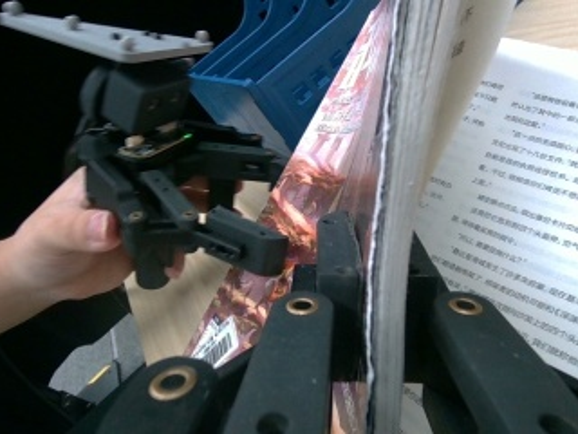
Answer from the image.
Can you tell me whether the point at <208, 94> or the point at <391, 320> is closer to the camera? the point at <391, 320>
Determine whether the point at <450, 165> is positioned farther from the camera than the point at <159, 299>. True or false? false
how much further is the point at <107, 270> than the point at <367, 293> from the cam approximately 0.203 m
